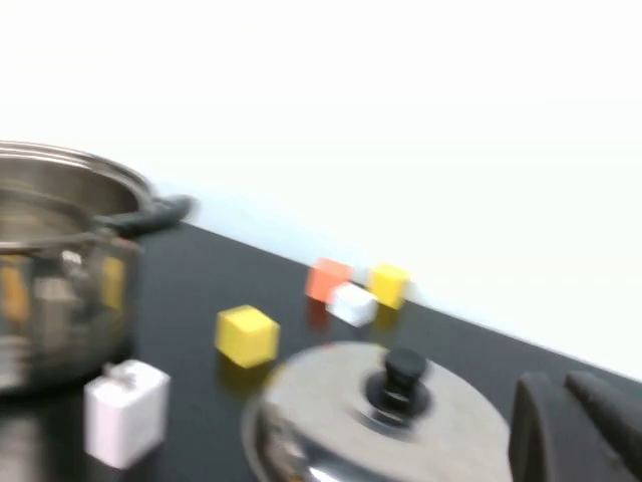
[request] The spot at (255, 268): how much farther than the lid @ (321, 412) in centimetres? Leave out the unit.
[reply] 27
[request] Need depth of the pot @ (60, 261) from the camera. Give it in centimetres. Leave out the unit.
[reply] 41
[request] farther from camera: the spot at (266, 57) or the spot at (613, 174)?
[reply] spot at (266, 57)
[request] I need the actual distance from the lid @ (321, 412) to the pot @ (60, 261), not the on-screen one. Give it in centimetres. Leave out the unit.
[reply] 21
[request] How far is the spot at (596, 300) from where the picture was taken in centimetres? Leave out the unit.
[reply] 65
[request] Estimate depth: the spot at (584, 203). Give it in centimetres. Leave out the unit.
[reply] 62
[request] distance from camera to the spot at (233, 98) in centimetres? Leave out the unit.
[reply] 74
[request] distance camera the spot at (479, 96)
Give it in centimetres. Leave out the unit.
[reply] 62
